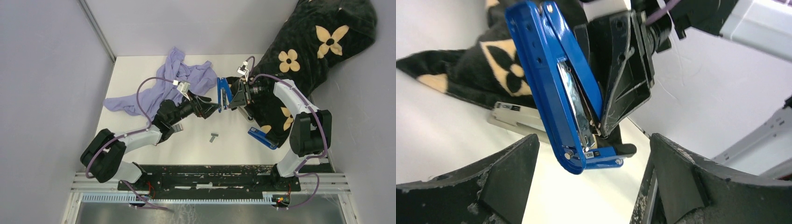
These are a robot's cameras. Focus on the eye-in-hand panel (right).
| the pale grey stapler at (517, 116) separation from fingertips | 26cm |
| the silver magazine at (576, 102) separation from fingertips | 5cm |
